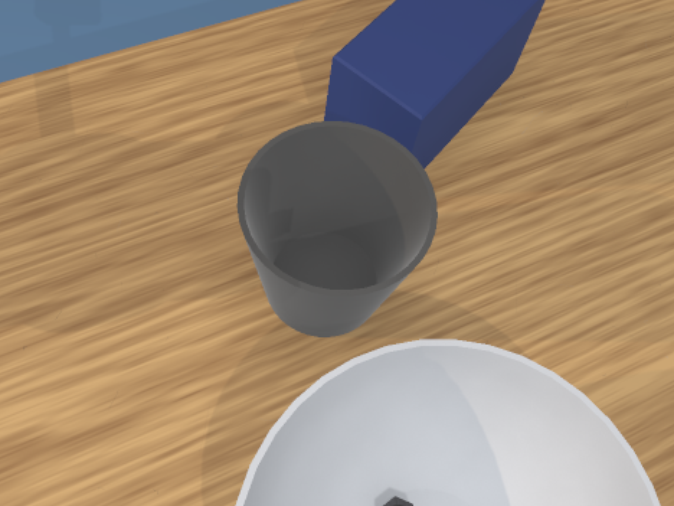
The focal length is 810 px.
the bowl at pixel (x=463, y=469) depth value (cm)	39.7
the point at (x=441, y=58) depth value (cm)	41.5
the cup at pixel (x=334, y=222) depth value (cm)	44.3
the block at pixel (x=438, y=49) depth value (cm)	41.7
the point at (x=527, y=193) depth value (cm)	48.0
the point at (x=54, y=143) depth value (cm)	46.4
